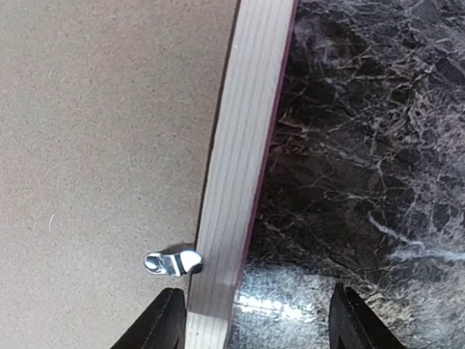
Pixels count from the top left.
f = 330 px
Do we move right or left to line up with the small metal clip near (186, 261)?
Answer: left
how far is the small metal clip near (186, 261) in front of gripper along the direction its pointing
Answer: 1.9 centimeters
